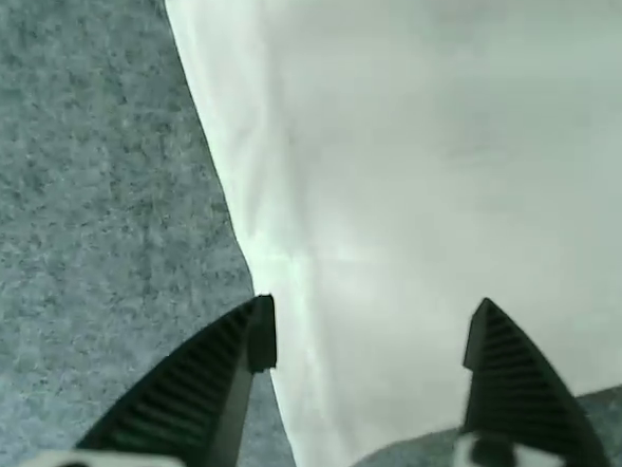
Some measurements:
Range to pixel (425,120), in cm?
Depth: 14.0cm.
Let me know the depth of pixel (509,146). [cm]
The camera is 14.3cm from pixel (509,146).
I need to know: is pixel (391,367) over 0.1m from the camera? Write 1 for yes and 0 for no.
1
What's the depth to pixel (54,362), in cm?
The camera is 16.8cm from pixel (54,362).
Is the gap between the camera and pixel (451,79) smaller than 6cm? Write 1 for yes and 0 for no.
0
